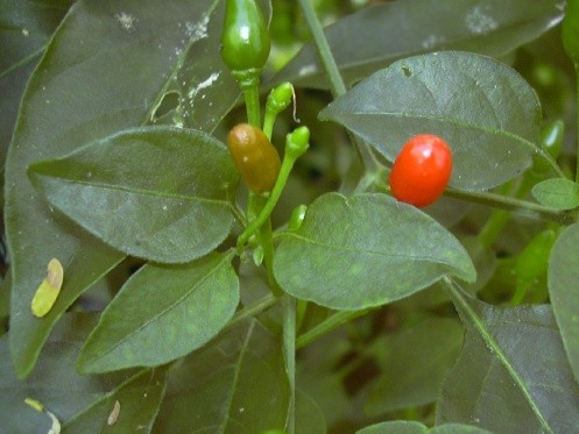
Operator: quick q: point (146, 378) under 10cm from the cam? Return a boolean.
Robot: False
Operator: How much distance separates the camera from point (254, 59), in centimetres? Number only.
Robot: 19.2
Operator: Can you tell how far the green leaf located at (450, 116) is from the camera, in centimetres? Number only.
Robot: 19.8
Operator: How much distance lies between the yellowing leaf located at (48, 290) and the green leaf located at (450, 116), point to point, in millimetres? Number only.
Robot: 66
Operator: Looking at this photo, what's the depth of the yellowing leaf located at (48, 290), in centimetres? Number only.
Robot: 18.7
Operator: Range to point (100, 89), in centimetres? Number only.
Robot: 20.4
